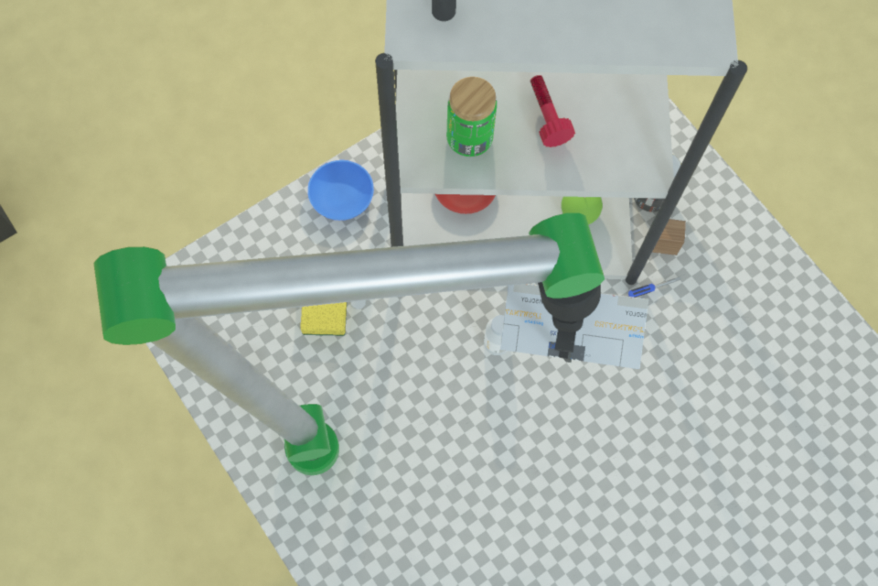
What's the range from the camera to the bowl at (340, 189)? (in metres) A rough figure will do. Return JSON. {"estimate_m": 1.8}
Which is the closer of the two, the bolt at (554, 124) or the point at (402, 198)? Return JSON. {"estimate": "bolt at (554, 124)"}
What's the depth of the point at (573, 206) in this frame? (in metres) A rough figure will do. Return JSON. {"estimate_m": 1.7}
